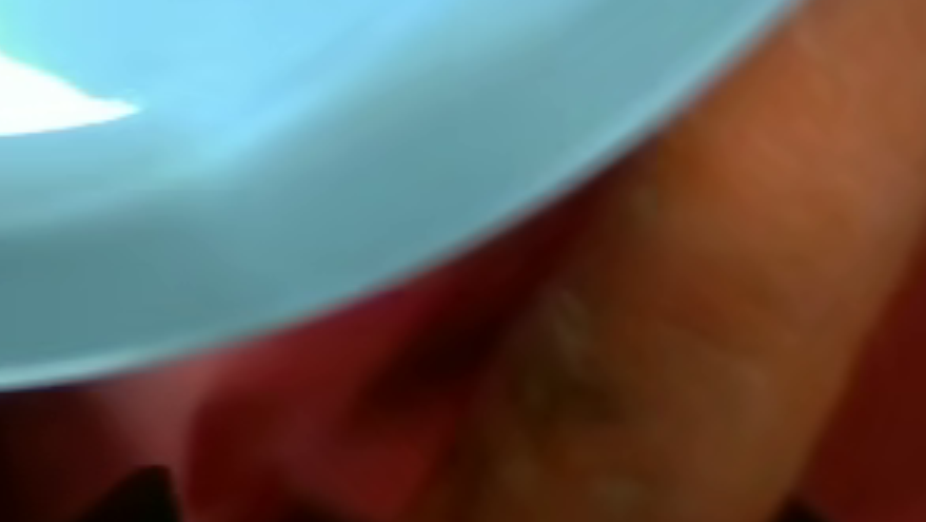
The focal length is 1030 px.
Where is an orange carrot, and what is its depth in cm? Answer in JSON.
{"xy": [709, 343], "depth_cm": 7.4}
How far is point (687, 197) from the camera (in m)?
0.074
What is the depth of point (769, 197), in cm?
7.3
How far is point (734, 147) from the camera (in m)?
0.073
